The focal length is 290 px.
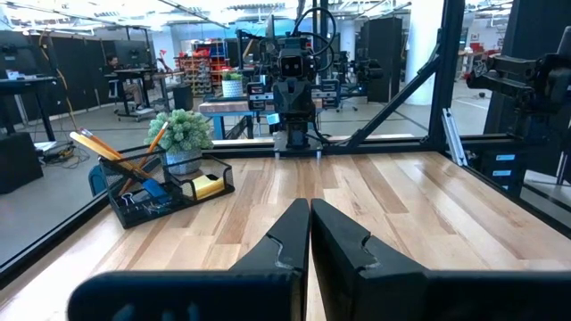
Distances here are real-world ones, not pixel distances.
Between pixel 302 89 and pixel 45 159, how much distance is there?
4099 mm

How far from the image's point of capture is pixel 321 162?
729 millimetres

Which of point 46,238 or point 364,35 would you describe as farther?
point 364,35

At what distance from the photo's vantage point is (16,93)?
10.759 ft

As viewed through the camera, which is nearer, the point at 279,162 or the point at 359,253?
the point at 359,253

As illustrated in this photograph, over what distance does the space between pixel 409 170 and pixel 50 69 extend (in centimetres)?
487.6

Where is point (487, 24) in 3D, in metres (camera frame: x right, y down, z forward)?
(2.839, -1.965, 4.057)

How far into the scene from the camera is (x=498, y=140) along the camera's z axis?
75.9cm

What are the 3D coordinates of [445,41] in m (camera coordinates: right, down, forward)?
(0.374, -0.288, 0.678)

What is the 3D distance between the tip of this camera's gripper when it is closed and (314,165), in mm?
603

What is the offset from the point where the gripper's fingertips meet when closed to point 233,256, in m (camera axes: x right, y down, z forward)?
(-0.084, 0.109, 0.284)

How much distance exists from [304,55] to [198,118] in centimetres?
28.6

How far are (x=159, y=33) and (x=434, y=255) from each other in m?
4.98

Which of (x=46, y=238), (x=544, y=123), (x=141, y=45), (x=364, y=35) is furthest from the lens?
(x=141, y=45)

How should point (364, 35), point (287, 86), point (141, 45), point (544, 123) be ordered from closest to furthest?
1. point (287, 86)
2. point (544, 123)
3. point (364, 35)
4. point (141, 45)

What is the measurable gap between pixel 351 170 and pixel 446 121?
279mm

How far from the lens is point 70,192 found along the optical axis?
2.70 metres

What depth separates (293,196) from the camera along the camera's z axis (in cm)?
55.5

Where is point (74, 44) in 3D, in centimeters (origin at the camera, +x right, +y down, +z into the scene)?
(-309.0, -172.2, 414.3)

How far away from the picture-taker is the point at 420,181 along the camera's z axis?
23.22 inches

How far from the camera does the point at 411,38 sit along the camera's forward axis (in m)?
4.09

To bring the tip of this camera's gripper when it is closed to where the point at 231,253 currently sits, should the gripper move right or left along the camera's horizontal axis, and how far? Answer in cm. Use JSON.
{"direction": "left", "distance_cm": 8.8}

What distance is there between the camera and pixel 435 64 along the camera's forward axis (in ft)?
2.29

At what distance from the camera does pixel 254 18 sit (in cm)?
420.7

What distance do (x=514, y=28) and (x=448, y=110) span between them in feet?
8.20

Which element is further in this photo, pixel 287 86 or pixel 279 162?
pixel 279 162

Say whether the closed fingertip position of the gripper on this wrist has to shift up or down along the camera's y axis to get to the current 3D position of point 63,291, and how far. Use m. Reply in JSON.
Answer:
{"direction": "down", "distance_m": 0.135}
